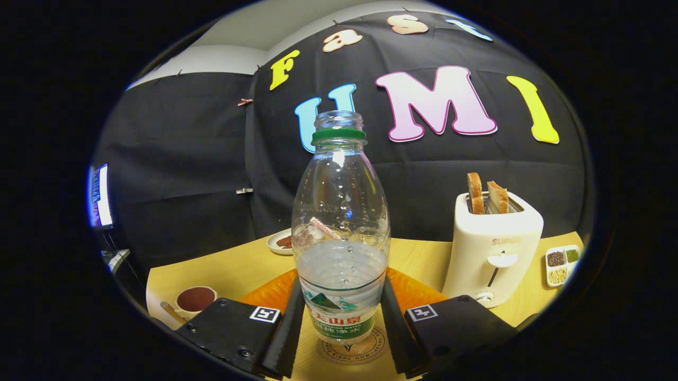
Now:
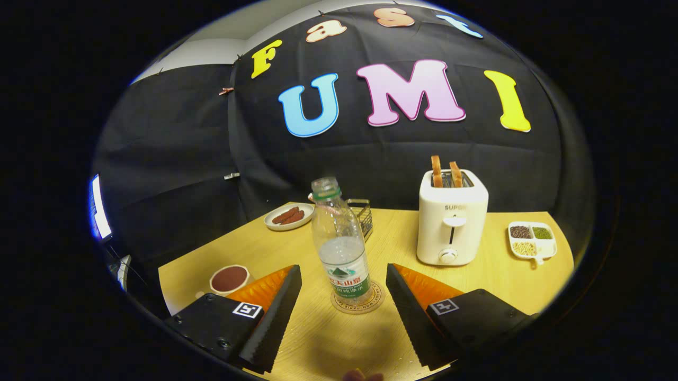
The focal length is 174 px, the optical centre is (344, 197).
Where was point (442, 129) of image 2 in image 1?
[471, 145]
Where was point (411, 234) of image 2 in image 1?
[435, 271]
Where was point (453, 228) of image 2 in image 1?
[497, 269]
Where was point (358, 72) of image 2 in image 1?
[377, 81]
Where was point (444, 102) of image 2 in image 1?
[473, 112]
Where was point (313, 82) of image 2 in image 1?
[330, 94]
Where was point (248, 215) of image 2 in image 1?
[257, 232]
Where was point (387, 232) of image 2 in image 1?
[405, 268]
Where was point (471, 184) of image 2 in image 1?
[519, 208]
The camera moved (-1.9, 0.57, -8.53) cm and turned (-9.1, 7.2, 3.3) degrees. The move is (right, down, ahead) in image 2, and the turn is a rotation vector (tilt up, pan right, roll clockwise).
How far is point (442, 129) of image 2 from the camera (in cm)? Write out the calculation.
Same point in image 1: (471, 145)
Lens distortion: too large to triangulate
Depth ≈ 45.1 cm
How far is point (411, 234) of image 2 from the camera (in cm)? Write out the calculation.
Same point in image 1: (435, 271)
Lens distortion: too large to triangulate
Depth ≈ 40.7 cm
